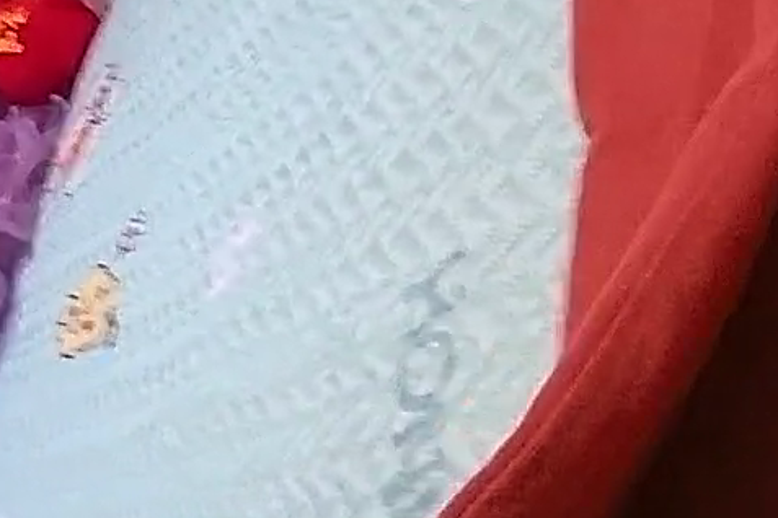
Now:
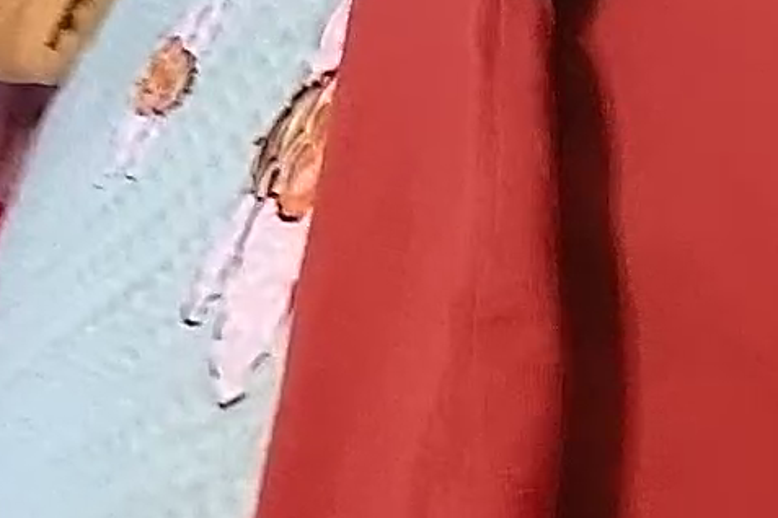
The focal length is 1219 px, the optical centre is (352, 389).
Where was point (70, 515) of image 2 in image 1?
[295, 139]
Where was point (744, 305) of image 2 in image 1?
out of view
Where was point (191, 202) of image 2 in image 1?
out of view
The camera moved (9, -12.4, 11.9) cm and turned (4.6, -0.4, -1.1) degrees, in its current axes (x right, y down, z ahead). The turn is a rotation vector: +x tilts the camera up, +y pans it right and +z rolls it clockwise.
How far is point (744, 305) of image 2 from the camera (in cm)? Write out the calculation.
In image 1: out of view, so can't triangulate
Estimated depth ≈ 14.2 cm
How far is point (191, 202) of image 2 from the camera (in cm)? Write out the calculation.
In image 1: out of view, so can't triangulate
Estimated depth ≈ 50.0 cm
